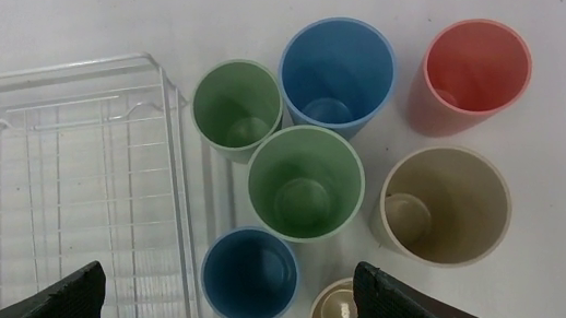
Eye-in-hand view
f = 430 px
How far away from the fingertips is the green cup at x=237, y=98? Approx. 29.0 cm.
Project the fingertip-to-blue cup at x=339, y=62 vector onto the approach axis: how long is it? Approx. 25.1 cm.
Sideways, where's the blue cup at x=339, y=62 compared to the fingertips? 9.5 cm to the right.
